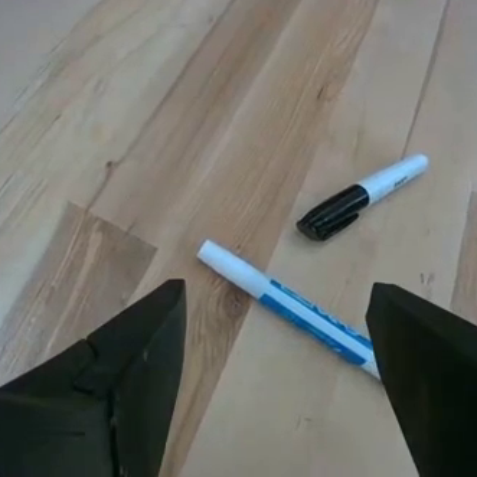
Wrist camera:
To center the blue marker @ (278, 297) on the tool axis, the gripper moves 1 centimetre to the right and 4 centimetres down.
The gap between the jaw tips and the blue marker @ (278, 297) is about 8 centimetres.
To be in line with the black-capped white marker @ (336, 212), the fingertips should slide 3 centimetres to the right.
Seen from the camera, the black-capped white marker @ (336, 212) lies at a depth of 21 centimetres.
